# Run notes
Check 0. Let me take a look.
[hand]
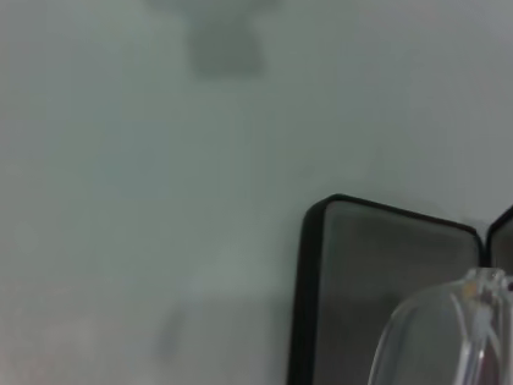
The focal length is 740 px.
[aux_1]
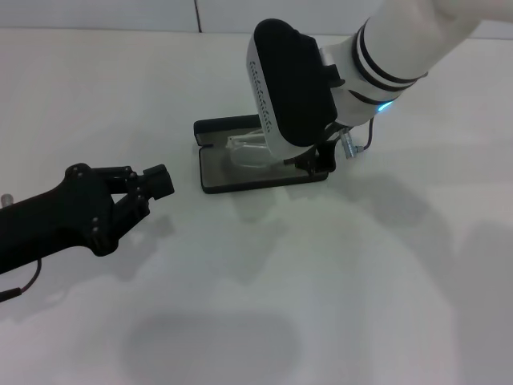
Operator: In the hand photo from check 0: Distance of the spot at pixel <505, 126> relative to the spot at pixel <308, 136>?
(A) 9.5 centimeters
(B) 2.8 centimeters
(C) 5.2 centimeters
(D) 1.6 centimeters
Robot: (A)
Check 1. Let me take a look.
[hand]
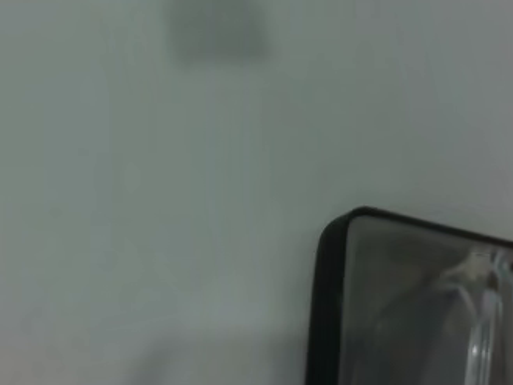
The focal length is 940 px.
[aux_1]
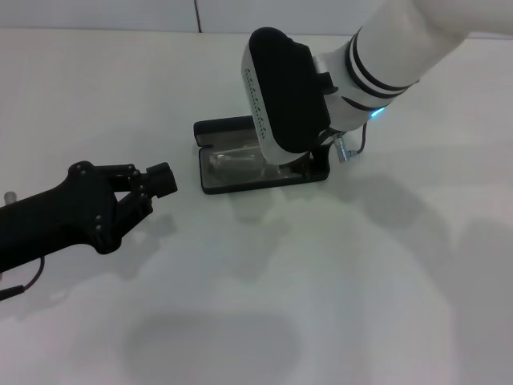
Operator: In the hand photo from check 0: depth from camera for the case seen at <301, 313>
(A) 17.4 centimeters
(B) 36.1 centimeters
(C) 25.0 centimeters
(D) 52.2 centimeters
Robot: (C)
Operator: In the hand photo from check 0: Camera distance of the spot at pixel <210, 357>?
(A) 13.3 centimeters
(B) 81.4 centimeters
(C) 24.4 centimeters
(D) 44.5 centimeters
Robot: (C)
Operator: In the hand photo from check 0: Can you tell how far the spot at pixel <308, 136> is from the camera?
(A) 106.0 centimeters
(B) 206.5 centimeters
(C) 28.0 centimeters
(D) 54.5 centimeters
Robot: (C)
